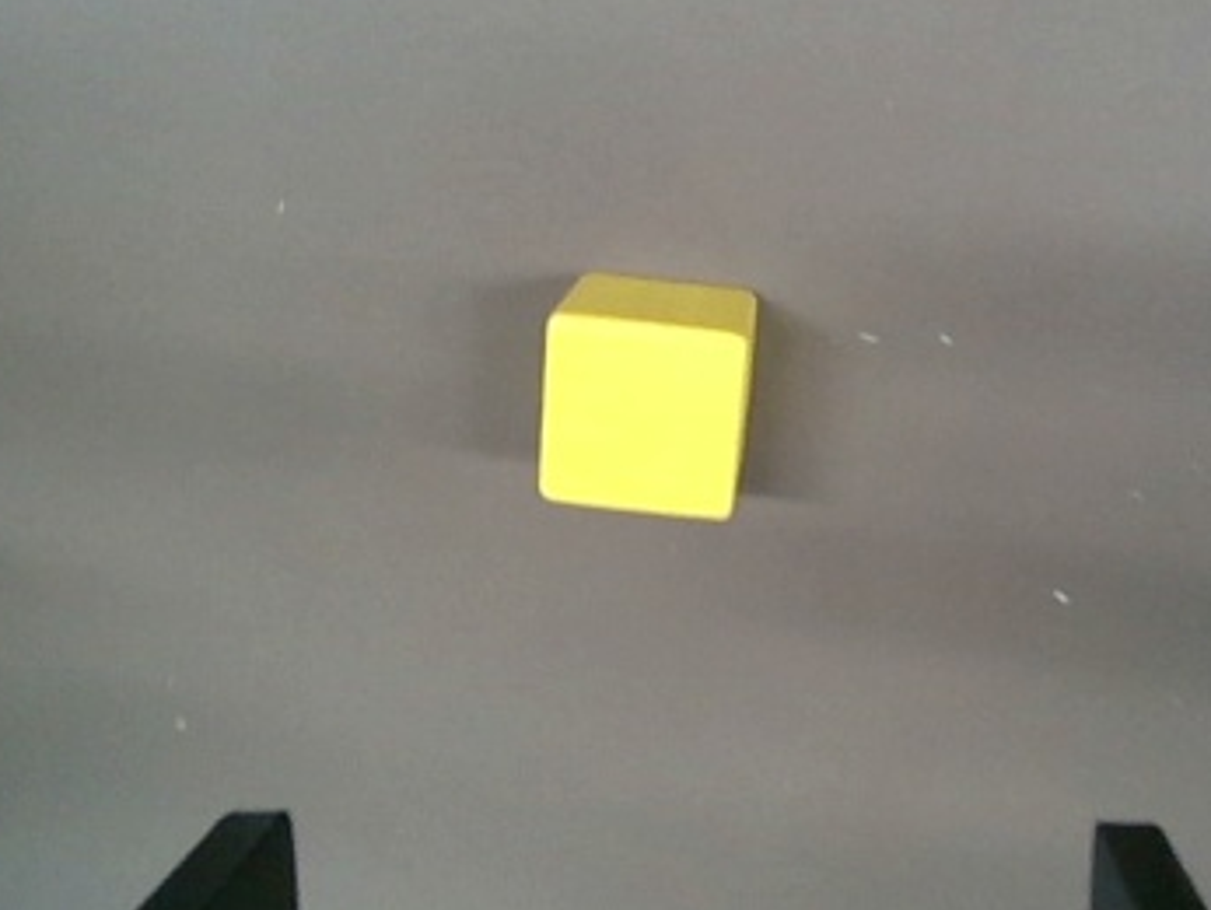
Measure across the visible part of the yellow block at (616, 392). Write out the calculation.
Real span ≈ 5.0 cm
Edges: (545, 385), (747, 405)
Span in pixels = √((747 − 545)² + (405 − 385)²) = 203 px
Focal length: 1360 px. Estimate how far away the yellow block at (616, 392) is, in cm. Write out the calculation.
Depth = focal length × real span ÷ span in pixels = 1360 × 5.0 ÷ 203 = 33.5 cm
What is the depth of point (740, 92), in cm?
36.4
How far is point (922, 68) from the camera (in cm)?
36.1
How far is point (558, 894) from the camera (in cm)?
43.5
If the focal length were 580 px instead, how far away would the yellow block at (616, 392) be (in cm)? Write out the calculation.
Depth = focal length × real span ÷ span in pixels = 580 × 5.0 ÷ 203 = 14.3 cm
